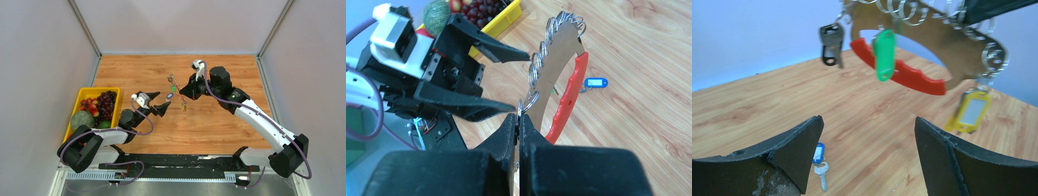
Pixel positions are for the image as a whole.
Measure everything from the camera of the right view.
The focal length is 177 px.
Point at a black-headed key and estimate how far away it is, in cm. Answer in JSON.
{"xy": [831, 44], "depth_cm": 17.2}
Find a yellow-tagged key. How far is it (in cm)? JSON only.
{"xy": [973, 110], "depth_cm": 16.5}
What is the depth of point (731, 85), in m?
0.473
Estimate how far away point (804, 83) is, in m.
0.516
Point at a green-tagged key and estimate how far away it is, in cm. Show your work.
Position in the image: (883, 55)
Edge pixels: (883, 30), (883, 81)
Span in pixels = 81 - 30 = 51 px
True span: about 4.4 cm
Distance from the camera = focal length * true span / span in pixels = 177 * 4.4 / 51 = 15.3 cm
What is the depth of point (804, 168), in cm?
11.4
